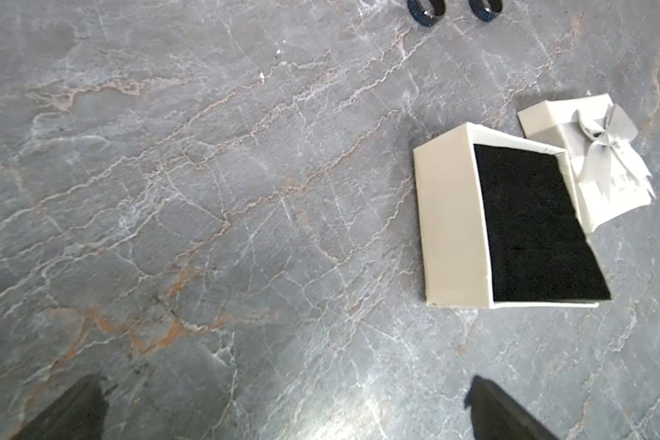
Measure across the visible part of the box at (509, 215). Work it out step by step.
True size: about 7.5 cm
Edges: (420, 224), (576, 210)
Size in the image = sqrt((576 - 420)^2 + (224 - 210)^2) = 157 px
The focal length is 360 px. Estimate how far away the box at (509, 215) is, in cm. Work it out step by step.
Depth = focal length * true size / size in the image = 360 * 7.5 / 157 = 17.2 cm
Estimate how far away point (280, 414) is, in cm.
12.9
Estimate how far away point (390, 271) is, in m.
0.16
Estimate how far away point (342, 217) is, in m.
0.16
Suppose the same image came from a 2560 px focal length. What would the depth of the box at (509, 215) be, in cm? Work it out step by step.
Depth = focal length * true size / size in the image = 2560 * 7.5 / 157 = 122.3 cm
